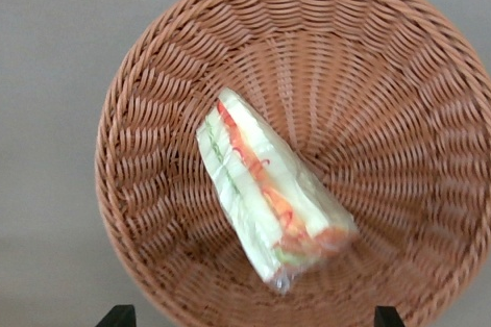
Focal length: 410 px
The basket is approximately 28.8 cm in width.
The basket is at a depth of 28.0 cm.
